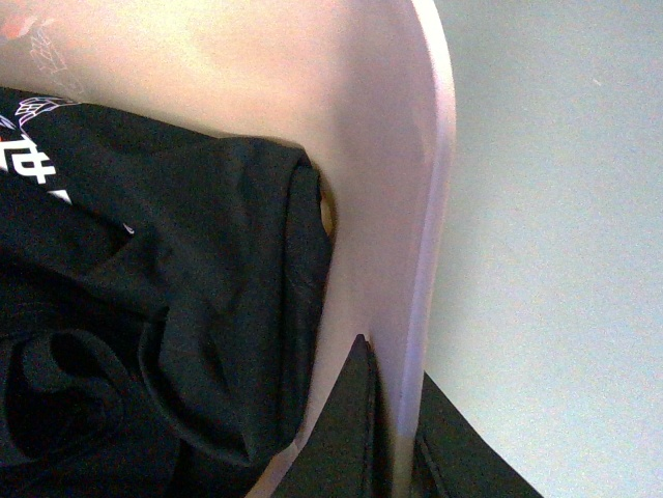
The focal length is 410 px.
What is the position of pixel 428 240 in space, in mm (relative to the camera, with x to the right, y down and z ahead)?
(16, -2, 68)

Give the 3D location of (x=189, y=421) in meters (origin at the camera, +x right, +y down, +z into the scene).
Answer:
(-0.069, 0.081, 0.198)

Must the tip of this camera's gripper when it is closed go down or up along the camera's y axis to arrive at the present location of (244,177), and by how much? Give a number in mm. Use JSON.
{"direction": "up", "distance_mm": 59}

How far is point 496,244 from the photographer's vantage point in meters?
0.326

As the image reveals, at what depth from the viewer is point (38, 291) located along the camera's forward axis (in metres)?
0.218

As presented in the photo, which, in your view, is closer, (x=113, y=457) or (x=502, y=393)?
(x=113, y=457)

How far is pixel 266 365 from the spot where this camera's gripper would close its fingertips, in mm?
95

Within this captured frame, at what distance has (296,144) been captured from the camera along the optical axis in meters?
0.194

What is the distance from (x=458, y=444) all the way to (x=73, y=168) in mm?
229

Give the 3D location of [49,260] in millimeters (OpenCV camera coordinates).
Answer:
(-150, 4, 217)

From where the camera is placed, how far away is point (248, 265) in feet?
0.628

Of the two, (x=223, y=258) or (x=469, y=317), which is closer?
(x=223, y=258)

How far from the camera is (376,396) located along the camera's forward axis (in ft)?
0.277

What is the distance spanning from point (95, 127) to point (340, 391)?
204mm

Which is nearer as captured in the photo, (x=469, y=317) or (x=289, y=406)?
(x=289, y=406)

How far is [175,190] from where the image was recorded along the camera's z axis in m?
0.199

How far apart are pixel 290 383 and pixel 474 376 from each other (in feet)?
0.620

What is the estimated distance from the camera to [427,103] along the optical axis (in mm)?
70

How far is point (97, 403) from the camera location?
21.4cm

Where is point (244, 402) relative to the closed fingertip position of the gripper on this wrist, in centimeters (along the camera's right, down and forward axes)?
(-4.6, 4.3, 8.1)

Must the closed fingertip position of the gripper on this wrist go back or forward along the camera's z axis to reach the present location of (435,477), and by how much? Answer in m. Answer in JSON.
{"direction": "back", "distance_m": 0.038}

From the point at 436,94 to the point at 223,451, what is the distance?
0.184m

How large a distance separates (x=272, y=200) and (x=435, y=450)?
0.143 metres

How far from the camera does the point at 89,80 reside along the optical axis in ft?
0.703

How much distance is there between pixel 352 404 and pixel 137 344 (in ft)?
0.596
